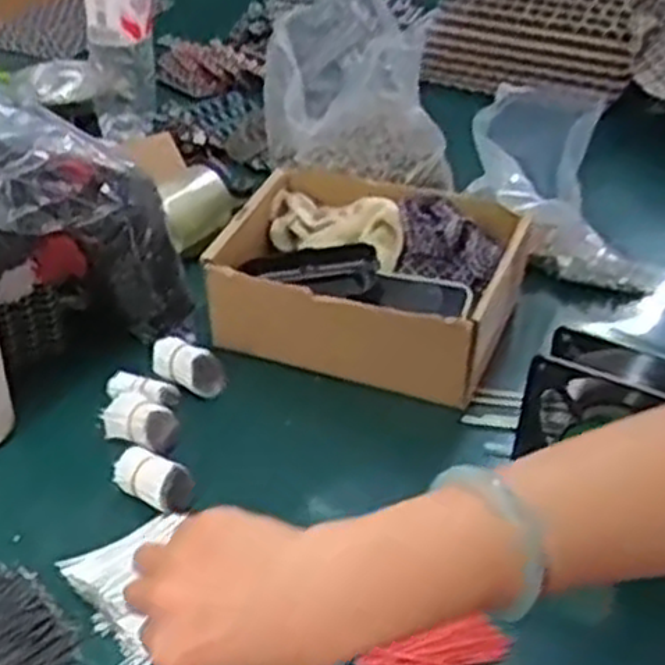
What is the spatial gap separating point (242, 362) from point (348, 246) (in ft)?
0.410

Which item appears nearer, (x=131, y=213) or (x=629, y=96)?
(x=131, y=213)

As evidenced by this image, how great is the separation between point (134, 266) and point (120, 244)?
0.92 inches

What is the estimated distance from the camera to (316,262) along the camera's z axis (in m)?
0.802

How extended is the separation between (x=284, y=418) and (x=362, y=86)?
27.0 cm

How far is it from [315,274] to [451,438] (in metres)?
0.178

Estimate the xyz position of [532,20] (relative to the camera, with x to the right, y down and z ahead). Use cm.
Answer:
(23.5, -37.4, 129.6)

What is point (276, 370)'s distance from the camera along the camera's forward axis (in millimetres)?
794

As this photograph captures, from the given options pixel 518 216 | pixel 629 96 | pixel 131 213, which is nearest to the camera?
pixel 131 213

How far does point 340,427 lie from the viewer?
0.754 meters

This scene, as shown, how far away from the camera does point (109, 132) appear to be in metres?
1.114

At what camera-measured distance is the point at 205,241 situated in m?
0.925

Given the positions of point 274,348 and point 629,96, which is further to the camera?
point 629,96

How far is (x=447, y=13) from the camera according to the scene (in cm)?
133.0

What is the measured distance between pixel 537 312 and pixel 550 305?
12mm

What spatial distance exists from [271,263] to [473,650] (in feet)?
1.212

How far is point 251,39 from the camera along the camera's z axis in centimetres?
131.6

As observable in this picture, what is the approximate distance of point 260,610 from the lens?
39.8cm

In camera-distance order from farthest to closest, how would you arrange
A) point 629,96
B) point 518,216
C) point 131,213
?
point 629,96
point 518,216
point 131,213

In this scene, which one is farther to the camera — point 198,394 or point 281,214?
point 281,214

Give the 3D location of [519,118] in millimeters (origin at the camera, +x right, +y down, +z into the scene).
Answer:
(156, -179, 896)

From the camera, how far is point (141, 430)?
691mm

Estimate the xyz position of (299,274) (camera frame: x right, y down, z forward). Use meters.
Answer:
(-0.028, -0.046, 0.803)
